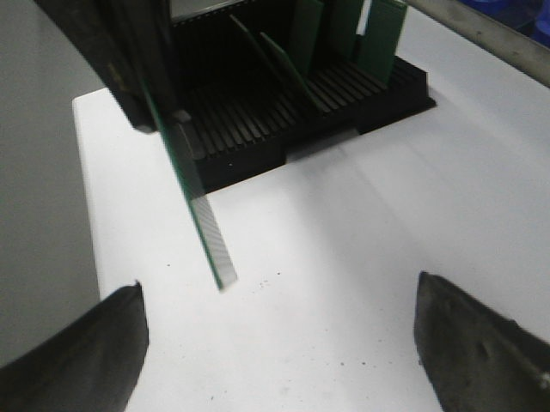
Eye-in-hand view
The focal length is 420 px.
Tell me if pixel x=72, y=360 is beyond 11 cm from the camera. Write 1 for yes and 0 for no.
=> 0
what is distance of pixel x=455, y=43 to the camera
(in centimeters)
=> ~52.7 cm
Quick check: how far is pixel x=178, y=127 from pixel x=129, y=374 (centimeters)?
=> ~8.7 cm
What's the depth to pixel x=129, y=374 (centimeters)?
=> ~10.3 cm
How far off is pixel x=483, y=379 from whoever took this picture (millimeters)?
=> ~83 mm
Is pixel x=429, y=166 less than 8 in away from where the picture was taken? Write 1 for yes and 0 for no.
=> 0
